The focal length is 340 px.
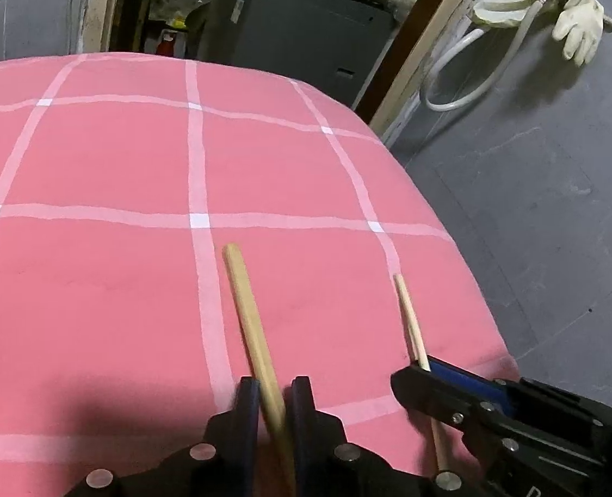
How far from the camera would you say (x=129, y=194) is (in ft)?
0.486

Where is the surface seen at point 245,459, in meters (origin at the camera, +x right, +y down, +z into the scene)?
(-0.014, 0.053, 0.071)

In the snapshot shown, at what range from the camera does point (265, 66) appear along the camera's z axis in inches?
37.19

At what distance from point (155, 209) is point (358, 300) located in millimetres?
111

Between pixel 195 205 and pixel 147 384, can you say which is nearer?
pixel 147 384

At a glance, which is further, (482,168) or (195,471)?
(482,168)

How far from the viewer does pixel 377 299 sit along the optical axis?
176 millimetres

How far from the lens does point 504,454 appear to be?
0.085 metres

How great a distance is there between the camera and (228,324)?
0.132m

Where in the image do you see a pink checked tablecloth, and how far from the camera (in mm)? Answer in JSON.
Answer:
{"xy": [78, 289], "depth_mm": 109}

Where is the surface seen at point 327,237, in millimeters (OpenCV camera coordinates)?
(12, -6, 187)

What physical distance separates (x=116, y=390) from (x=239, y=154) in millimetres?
154

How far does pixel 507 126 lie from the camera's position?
637 millimetres

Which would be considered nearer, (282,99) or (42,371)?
(42,371)

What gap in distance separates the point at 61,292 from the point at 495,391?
0.658ft

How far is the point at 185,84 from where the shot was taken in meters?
0.236

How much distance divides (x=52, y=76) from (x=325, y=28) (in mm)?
956

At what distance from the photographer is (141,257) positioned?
132 millimetres
